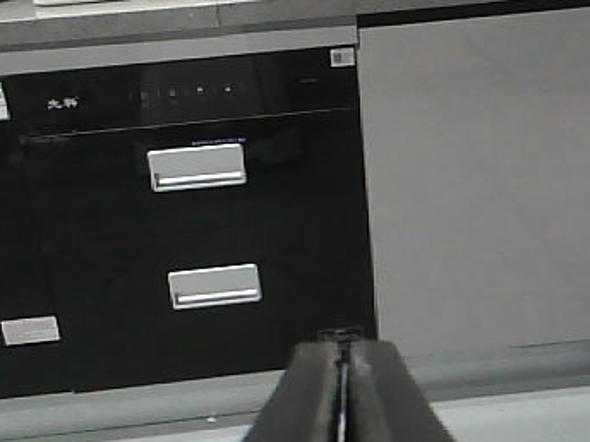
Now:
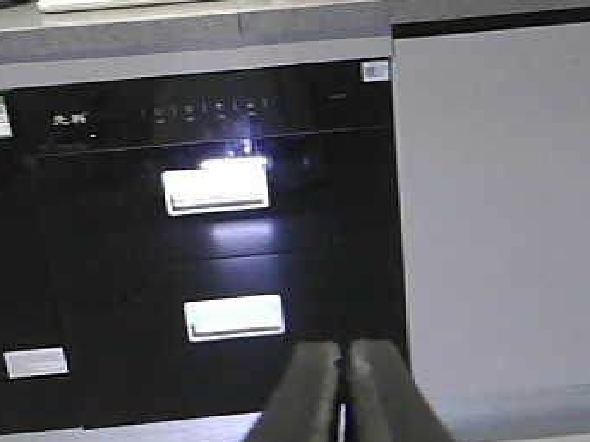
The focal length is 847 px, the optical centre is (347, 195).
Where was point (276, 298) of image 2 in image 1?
[253, 268]
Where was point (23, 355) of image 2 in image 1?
[18, 324]
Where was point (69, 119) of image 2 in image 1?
[62, 102]
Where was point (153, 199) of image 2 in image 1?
[140, 177]
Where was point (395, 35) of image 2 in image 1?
[360, 24]
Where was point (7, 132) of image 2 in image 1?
[5, 115]
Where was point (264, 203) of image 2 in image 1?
[242, 179]
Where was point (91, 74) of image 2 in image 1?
[82, 61]
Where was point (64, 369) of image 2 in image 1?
[56, 336]
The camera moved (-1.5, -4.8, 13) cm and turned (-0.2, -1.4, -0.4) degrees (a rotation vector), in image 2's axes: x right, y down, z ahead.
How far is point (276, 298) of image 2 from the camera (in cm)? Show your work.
In image 1: (253, 268)
Lens distortion: small
Without the rotation = (253, 268) rotated by (0.2, 1.4, 0.4) degrees = (273, 264)
Shift in y = 264 - 298 = -34 px
Pixels from centre = 264 - 195 = 69 px
Depth = (focal length * move down - pixels from centre * move ahead) / shift = (847 * (-4.8) - 69 * 13) / (-34) = (-4065.6 - 897) / (-34) = -4962.6 / (-34) = 146.0 cm
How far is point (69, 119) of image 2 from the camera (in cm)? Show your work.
In image 1: (62, 102)
Lens distortion: small
Without the rotation = (62, 102) rotated by (0.2, 1.4, 0.4) degrees = (85, 98)
Shift in y = 98 - 119 = -21 px
Pixels from centre = 98 - 195 = -97 px
Depth = (focal length * move down - pixels from centre * move ahead) / shift = (847 * (-4.8) - (-97) * 13) / (-21) = (-4065.6 - (-1261)) / (-21) = -2804.6 / (-21) = 133.6 cm
